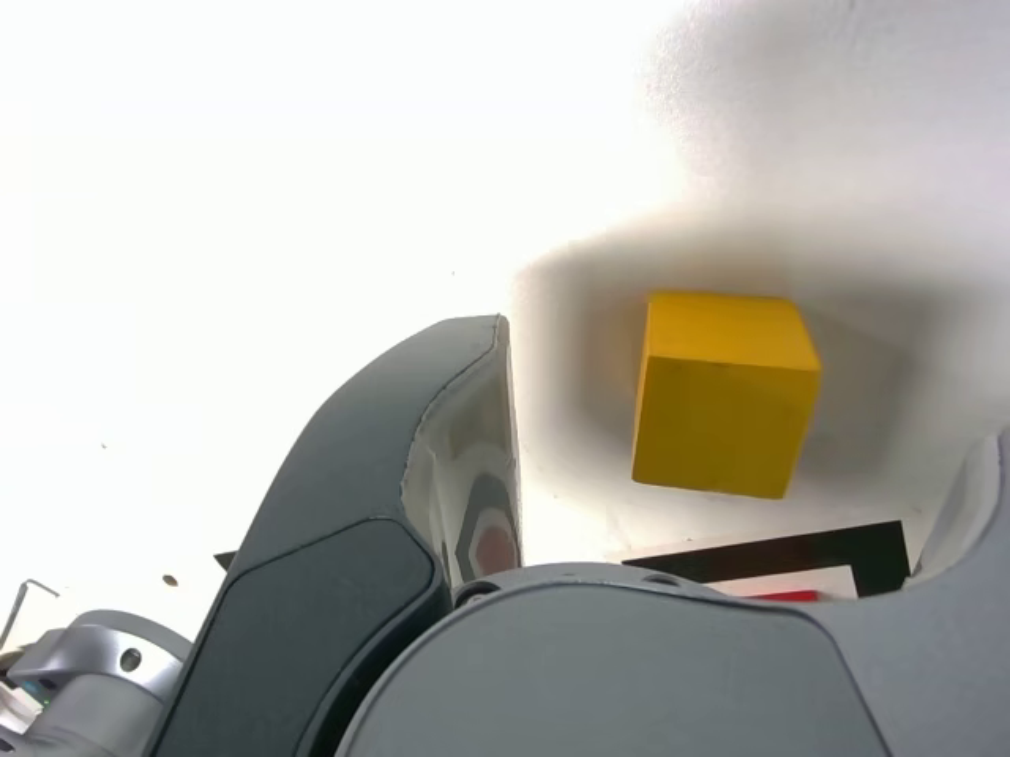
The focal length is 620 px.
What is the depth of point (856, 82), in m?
0.14
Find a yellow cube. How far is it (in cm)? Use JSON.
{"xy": [731, 366], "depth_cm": 14.5}
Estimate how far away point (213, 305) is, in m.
0.22
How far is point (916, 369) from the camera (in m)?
0.18
